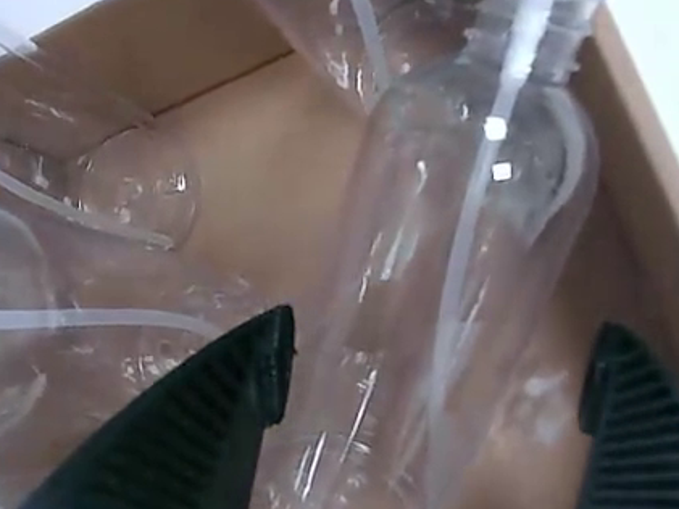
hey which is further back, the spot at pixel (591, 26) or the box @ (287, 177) the box @ (287, 177)
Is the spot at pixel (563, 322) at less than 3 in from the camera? no
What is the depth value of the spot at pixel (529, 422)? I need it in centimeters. 17.6 cm
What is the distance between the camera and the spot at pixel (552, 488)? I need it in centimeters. 17.2 cm
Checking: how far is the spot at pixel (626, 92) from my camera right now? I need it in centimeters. 12.7 cm
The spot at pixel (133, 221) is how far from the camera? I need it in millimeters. 228 mm
